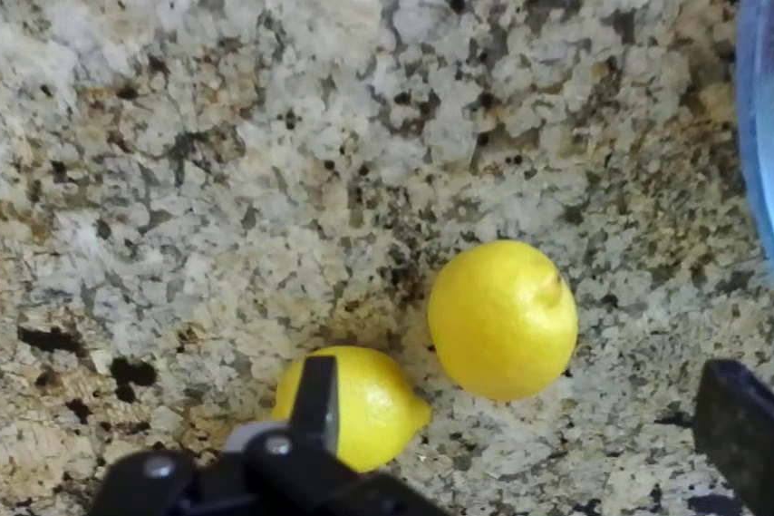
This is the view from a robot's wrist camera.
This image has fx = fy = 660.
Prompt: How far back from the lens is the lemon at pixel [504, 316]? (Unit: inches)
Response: 9.8 in

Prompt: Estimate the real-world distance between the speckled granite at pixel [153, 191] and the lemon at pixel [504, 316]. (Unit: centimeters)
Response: 15.9 cm

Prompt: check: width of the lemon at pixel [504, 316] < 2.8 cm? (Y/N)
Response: N

